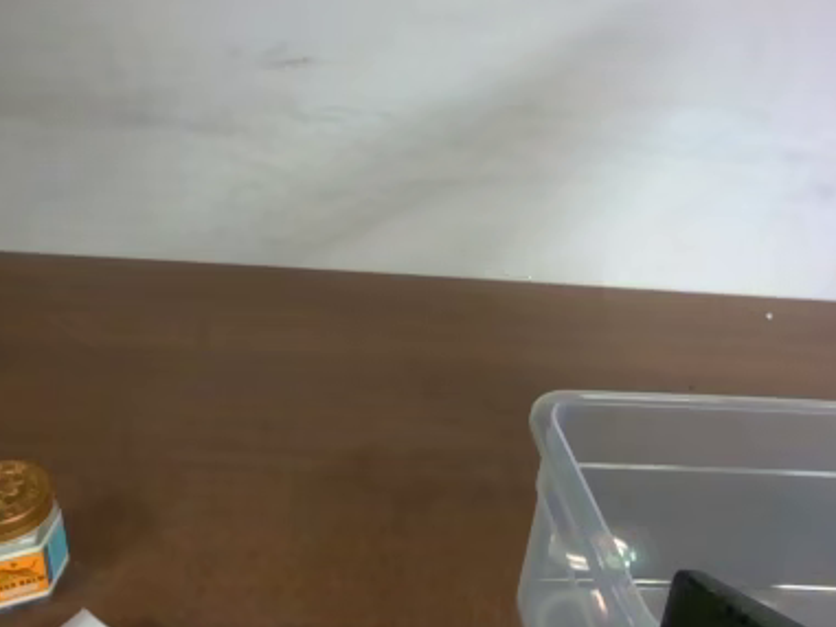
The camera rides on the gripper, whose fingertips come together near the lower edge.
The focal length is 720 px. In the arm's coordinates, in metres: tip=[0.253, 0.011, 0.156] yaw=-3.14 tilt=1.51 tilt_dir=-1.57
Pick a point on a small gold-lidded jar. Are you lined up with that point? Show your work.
Small gold-lidded jar: at (5, 514)
Spot straight below the gripper: below the image
Error right in the image ≈ -0.115 m
Error up in the image ≈ 0.140 m
Image right, in the arm's axes = (cos(yaw), sin(yaw)) = (cos(-3.14), sin(-3.14)) = (-1.000, -0.002)
Image up, in the arm's axes = (-sin(yaw), cos(yaw)) = (0.002, -1.000)
Move = error right × image right + error up × image up = -0.115 × (-1.000, -0.002) + 0.140 × (0.002, -1.000) = (0.115, -0.140) m
Target = tip + move = (0.253, 0.011) + (0.115, -0.140) = (0.368, -0.129) m
Distance to move = √(0.115² + (-0.140)²) = 0.181 m
Lined up (within 0.02 m)? 0.181 ≥ 0.02, so no
